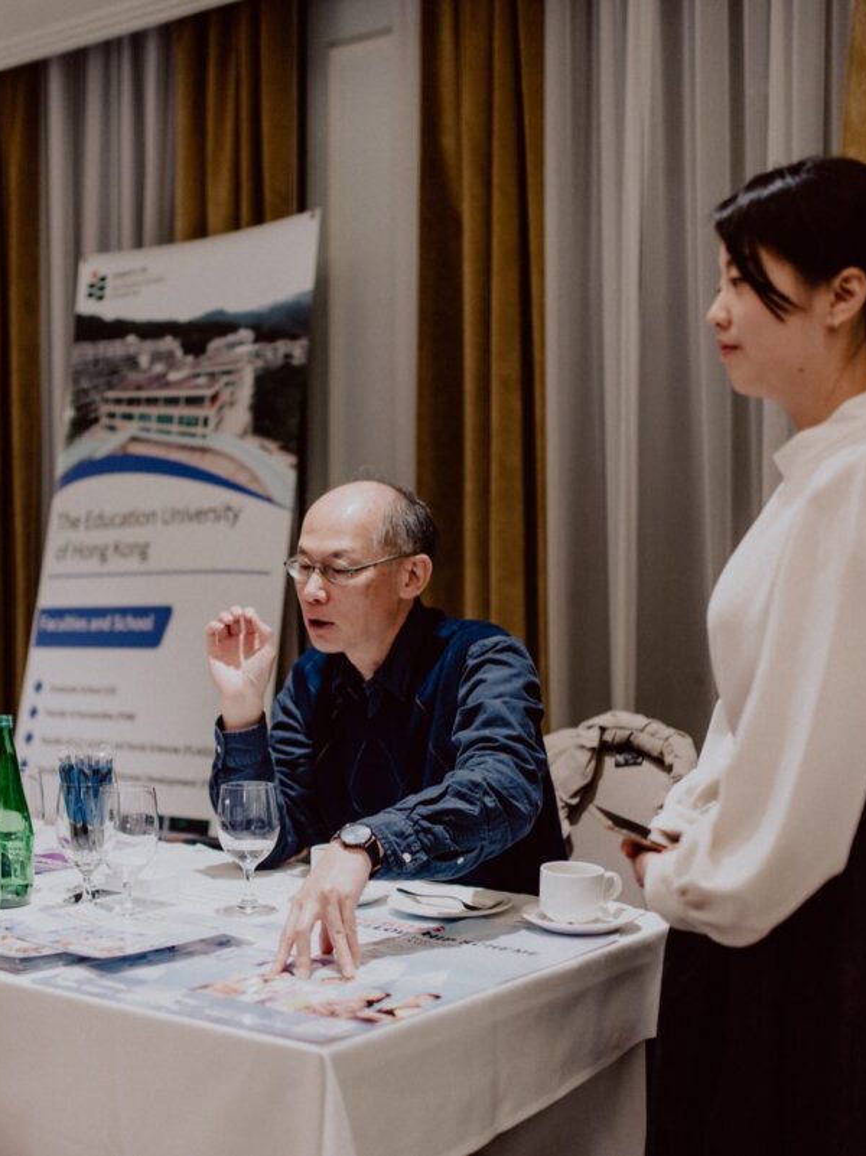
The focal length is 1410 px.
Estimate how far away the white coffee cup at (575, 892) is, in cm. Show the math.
Edges: (538, 892), (620, 892)
Real span ≈ 9.3 cm
Apparent span = 620 − 538 = 82 px
Depth = focal length × real span / apparent span = 1410 × 9.3 / 82 = 159.9 cm
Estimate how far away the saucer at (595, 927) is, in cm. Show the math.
Edges: (522, 917), (639, 916)
Real span ≈ 13.4 cm
Apparent span = √((639 − 522)² + (917 − 916)²) = 117 px
Depth = focal length × real span / apparent span = 1410 × 13.4 / 117 = 161.5 cm
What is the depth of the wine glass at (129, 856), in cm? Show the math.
Edges: (136, 782), (127, 913)
Real span ≈ 15.5 cm
Apparent span = √((136 − 127)² + (913 − 782)²) = 131 px
Depth = focal length × real span / apparent span = 1410 × 15.5 / 131 = 166.8 cm
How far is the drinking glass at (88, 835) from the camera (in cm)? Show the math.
Edges: (85, 752), (85, 902)
Real span ≈ 17.7 cm
Apparent span = 902 − 752 = 150 px
Depth = focal length × real span / apparent span = 1410 × 17.7 / 150 = 166.4 cm
